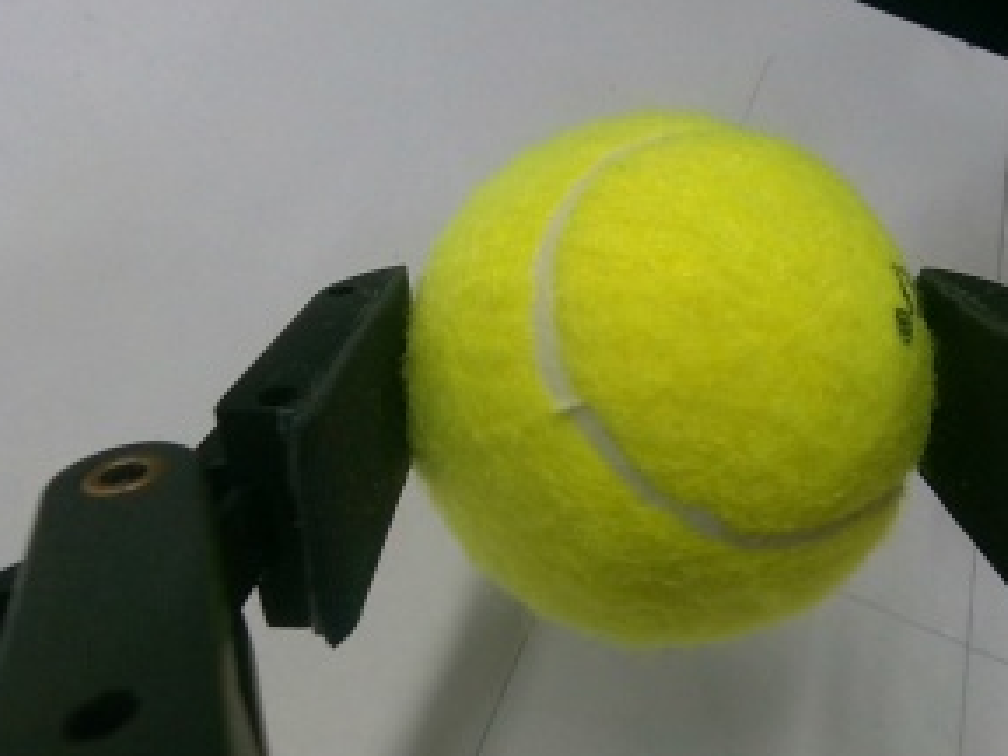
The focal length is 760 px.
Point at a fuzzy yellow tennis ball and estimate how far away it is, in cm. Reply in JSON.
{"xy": [670, 348], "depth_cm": 6.5}
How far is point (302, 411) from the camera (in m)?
0.070
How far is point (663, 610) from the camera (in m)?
0.074
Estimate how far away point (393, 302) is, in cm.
9.2
